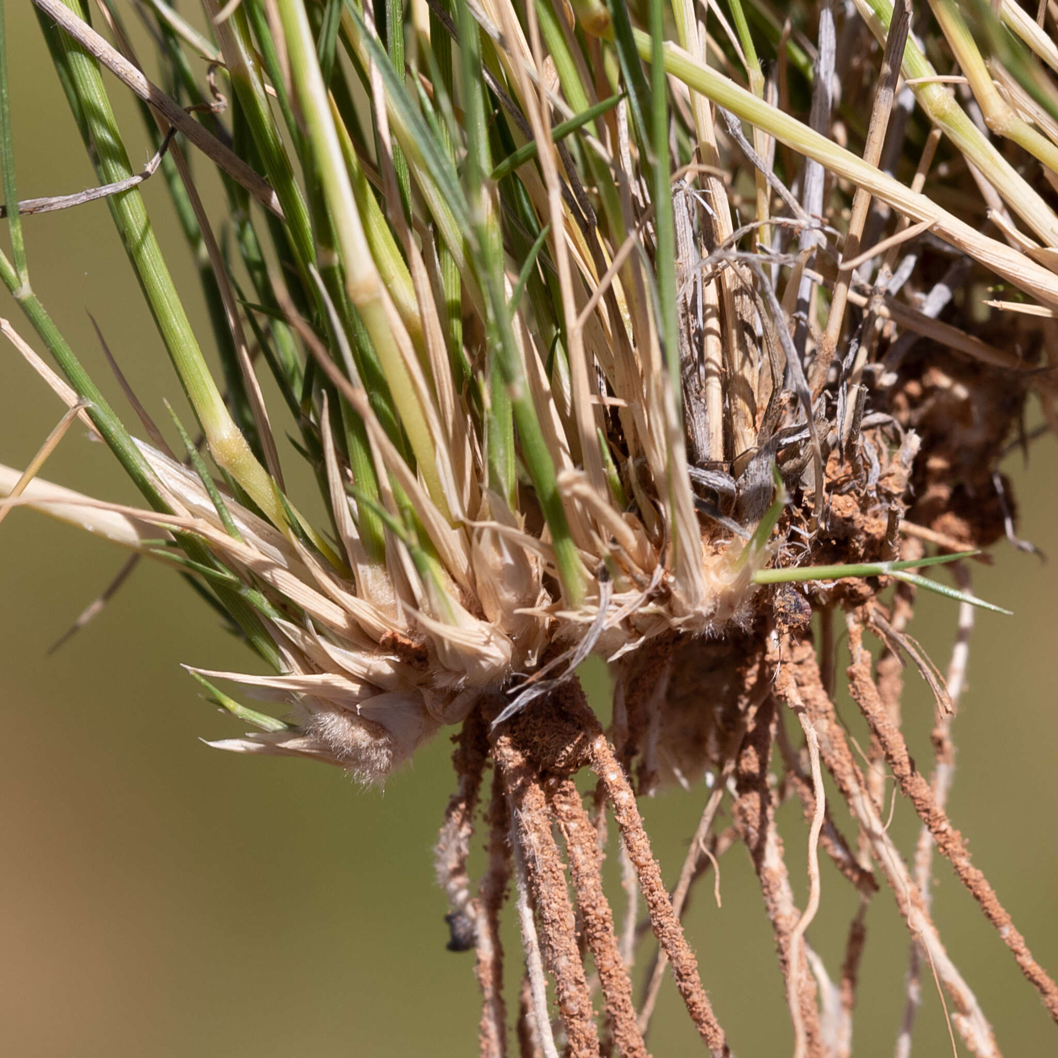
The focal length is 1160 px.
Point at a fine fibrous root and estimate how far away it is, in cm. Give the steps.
Location: (463, 830)
Opposite edges: (452, 949), (471, 712)
Size in the image = sqrt((471 - 452)^2 + (949 - 712)^2) = 238 px
Real size ≈ 2.5 cm
Distance from the camera = focal length * real size / size in the image = 1160 * 2.5 / 238 = 12.2 cm
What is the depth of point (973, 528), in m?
0.134
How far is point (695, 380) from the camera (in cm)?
10.5
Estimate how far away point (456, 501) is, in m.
0.100
